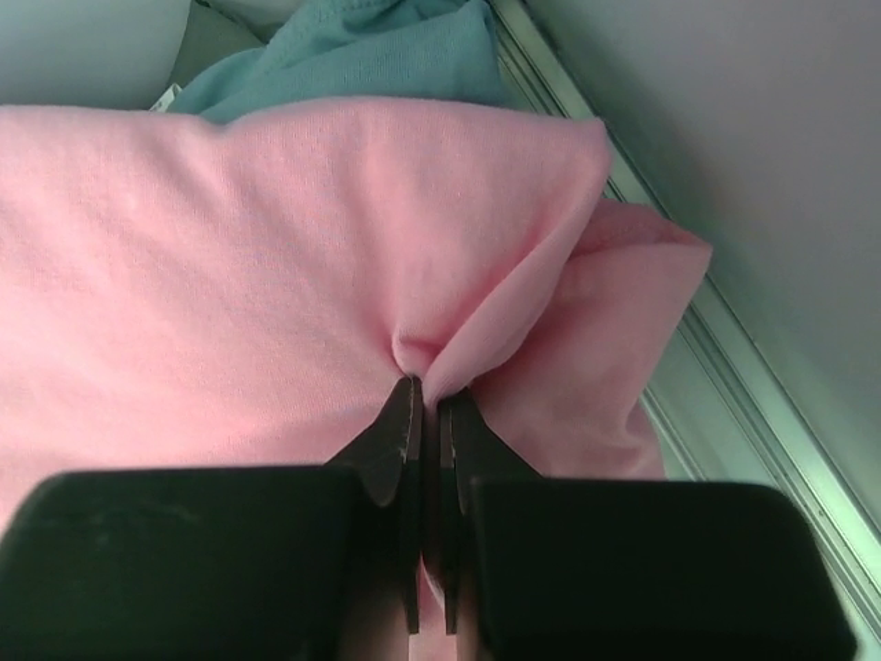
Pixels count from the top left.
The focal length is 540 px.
Straight-line range from the fingertips to the pink cloth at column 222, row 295: 6 centimeters.
